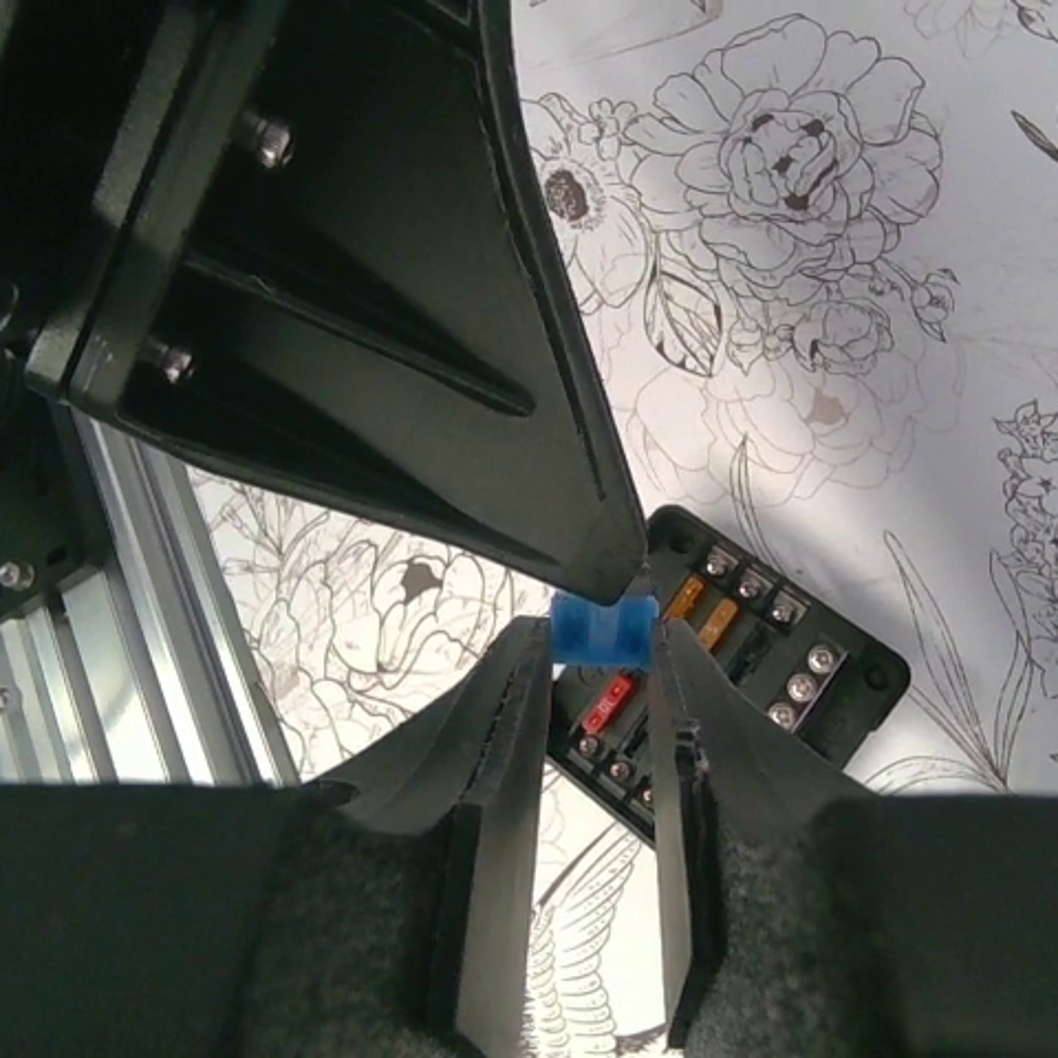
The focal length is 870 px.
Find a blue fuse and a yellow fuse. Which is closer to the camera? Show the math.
Blue fuse: at (598, 638), depth ≈ 14.9 cm
Yellow fuse: at (726, 611), depth ≈ 25.2 cm
Depths: 14.9 < 25.2
Answer: blue fuse
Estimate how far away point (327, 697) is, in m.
0.32
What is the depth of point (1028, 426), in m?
0.27
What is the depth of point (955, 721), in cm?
26.2
